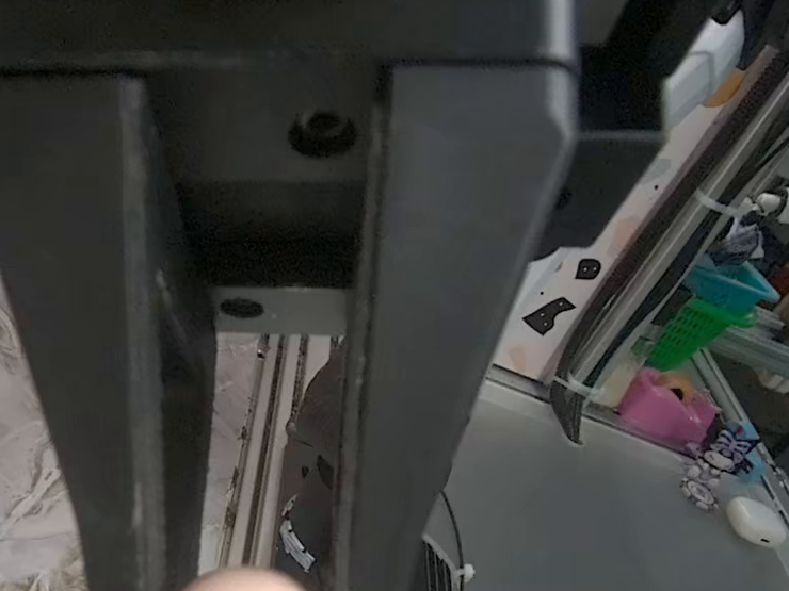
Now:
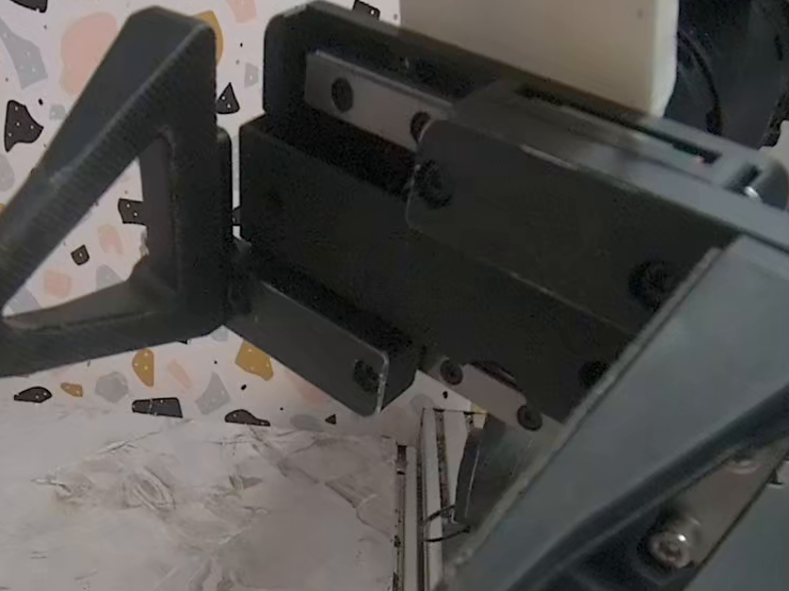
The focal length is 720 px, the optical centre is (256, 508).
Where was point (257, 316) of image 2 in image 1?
moved
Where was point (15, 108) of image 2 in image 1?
out of view
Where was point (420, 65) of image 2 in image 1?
moved
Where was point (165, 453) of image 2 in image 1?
hidden
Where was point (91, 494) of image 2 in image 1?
out of view
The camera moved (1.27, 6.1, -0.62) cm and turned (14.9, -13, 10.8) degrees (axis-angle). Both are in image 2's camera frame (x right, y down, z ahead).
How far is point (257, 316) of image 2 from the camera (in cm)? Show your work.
Same point in image 1: it moved, so can't triangulate
Depth by eye: about 18.1 cm
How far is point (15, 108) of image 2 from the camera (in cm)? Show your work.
Same point in image 1: out of view, so can't triangulate
Depth by eye: about 69.2 cm
